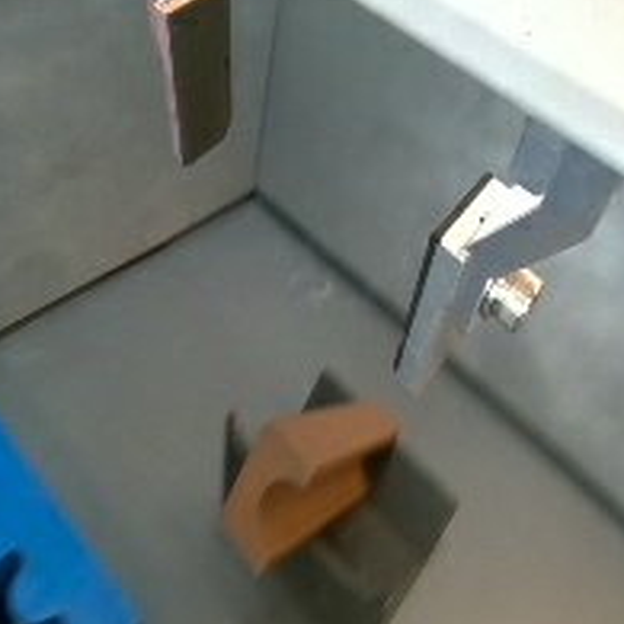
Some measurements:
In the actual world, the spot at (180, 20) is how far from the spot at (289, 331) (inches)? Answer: 13.8 inches
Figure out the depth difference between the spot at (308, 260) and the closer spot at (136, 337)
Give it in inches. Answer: 4.0 inches
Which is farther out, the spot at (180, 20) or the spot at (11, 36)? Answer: The spot at (11, 36)
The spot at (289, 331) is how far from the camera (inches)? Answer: 18.1 inches
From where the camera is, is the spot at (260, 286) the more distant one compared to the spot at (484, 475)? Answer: Yes
